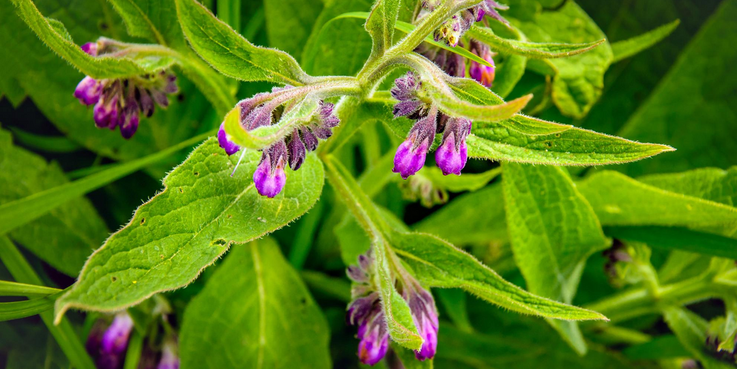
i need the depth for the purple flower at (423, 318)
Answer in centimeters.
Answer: 19.5 centimeters
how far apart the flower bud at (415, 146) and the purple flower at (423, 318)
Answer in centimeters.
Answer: 5.0 centimeters
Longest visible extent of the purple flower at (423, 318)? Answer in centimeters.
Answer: 2.1 centimeters
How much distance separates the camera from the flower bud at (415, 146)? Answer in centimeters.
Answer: 16.7 centimeters
